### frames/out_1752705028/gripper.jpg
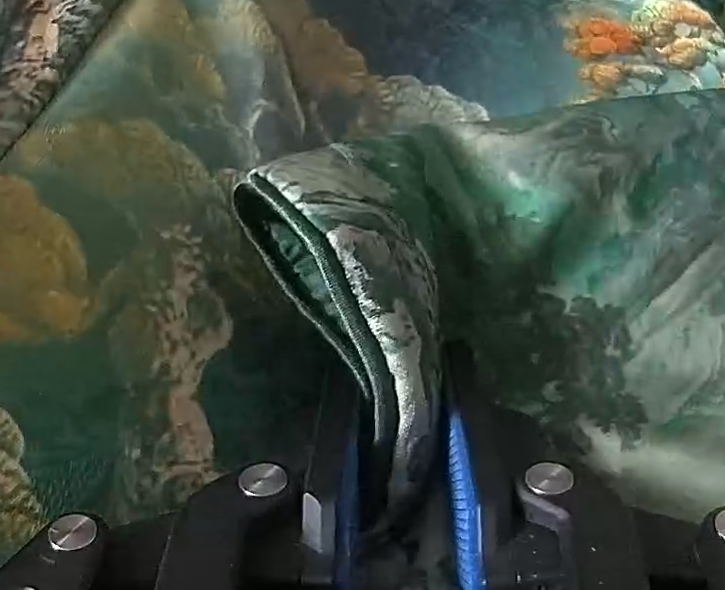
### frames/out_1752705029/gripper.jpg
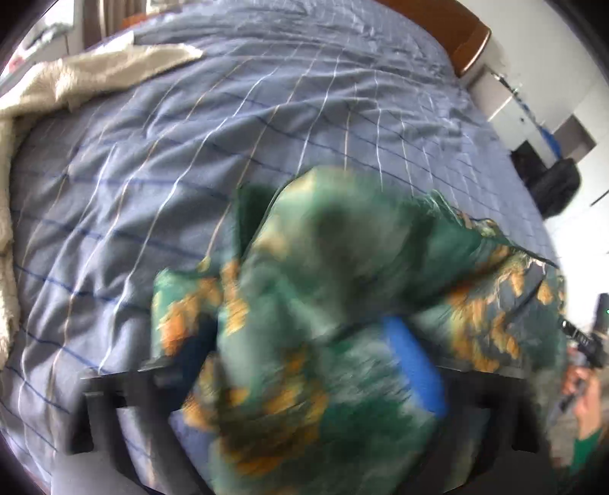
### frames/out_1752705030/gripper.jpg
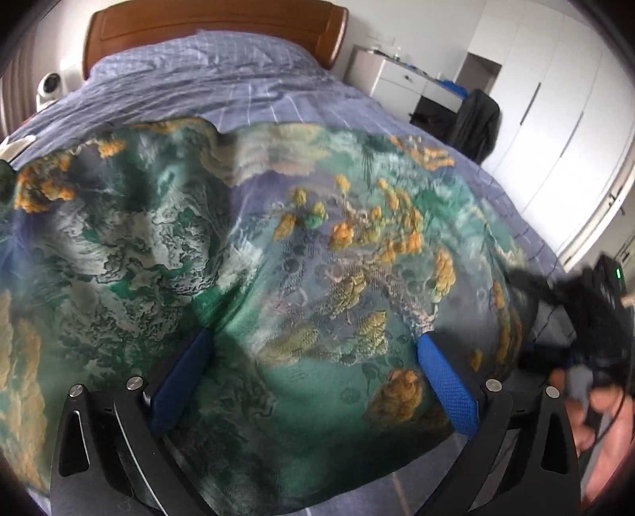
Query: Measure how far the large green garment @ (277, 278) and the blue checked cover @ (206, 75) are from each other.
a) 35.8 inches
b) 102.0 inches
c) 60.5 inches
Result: a
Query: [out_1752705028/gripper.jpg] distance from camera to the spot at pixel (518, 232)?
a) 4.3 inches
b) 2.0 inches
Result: a
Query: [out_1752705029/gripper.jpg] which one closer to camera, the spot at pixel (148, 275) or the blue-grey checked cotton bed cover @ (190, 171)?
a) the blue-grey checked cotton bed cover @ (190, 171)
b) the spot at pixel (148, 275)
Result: b
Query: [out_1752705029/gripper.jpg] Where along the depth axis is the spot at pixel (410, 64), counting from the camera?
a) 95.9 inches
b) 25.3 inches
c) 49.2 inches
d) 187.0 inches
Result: b
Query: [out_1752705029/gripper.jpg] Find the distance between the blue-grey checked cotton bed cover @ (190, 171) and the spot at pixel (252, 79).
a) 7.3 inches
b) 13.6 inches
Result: a
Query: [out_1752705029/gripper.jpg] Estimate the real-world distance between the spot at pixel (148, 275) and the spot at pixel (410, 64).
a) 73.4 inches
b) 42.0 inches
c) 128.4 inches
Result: b
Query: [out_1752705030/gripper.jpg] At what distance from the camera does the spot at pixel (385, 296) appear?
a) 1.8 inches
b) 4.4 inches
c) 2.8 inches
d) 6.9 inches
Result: b
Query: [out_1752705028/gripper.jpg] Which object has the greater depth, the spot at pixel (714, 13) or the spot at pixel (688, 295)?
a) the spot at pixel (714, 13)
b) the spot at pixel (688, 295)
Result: a
